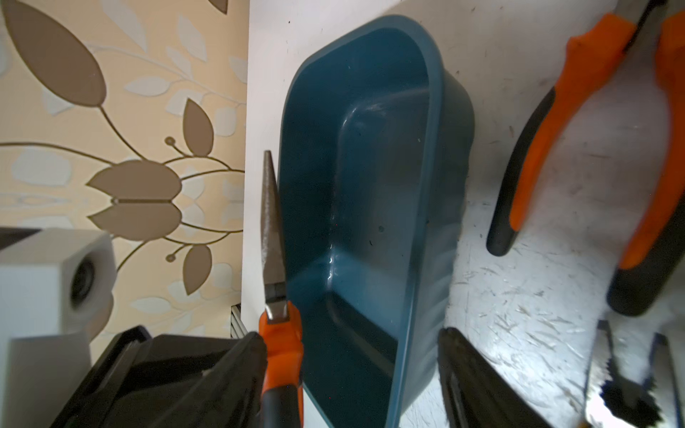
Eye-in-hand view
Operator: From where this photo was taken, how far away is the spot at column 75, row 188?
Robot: About 430 mm
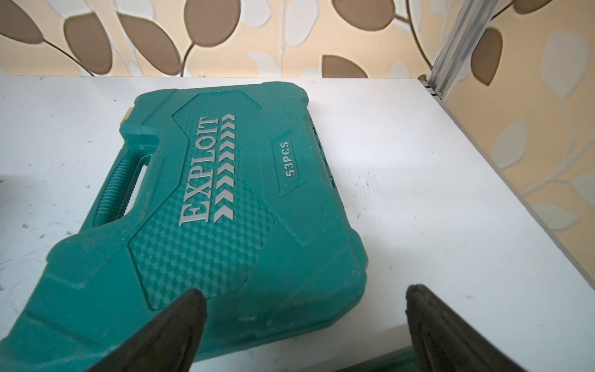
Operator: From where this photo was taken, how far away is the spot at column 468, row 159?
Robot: About 280 mm
